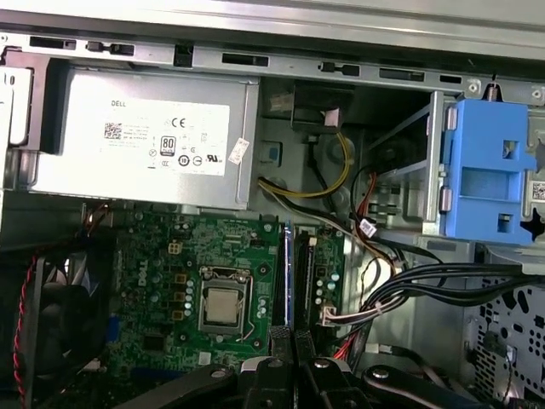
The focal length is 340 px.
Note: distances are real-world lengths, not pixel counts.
distance from the point at (x=19, y=76) to the point at (x=415, y=114)? Reply in plain English.
Just about 25.0 cm.

How far into the scene is the point at (x=415, y=114), counting from the camera? Reply in plain English.
About 23.7 cm.

Distance of the point at (x=19, y=76) from the lens? Reply in plain English.
19.0 cm or so.

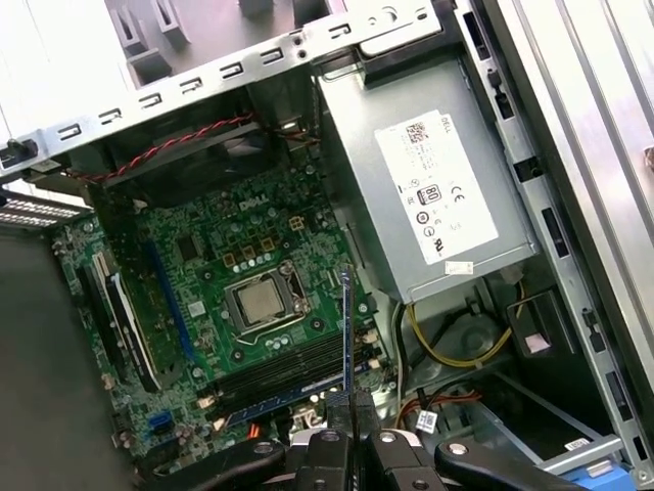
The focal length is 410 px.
distance from the point at (x=486, y=34) to the power supply at (x=429, y=195)? Reply in plain English.
Just about 9.0 cm.

How far into the scene is the power supply at (x=429, y=195), counting from the camera? Reply in plain English.
About 22.1 cm.

Distance of the point at (x=556, y=348) from the lens? Reply in plain English.
22.0 cm or so.

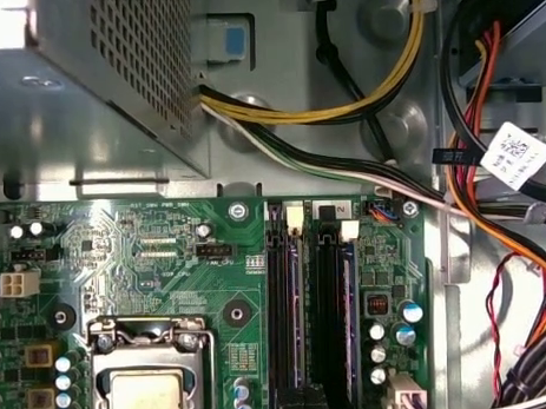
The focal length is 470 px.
distance from the white tag at (x=519, y=151) to the point at (x=439, y=287)? Reply in plain English.
Just about 9.9 cm.

How far into the scene is the point at (x=273, y=373), counting from the camera? Reply in plain English.
About 18.6 cm.

Distance of the white tag at (x=519, y=151) from the lens? Reply in plain English.
11.7 cm or so.

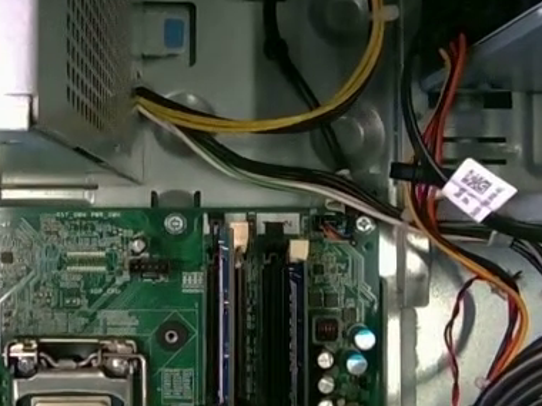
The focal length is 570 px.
distance from the point at (x=347, y=259) to the point at (x=313, y=354)? Reply in plain English.
Just about 3.8 cm.

How far into the scene is the point at (x=412, y=120), counting from the camera? Reply in plain English.
About 16.0 cm.

Distance of the point at (x=164, y=328) from the lens? Reply in plain English.
21.3 cm or so.

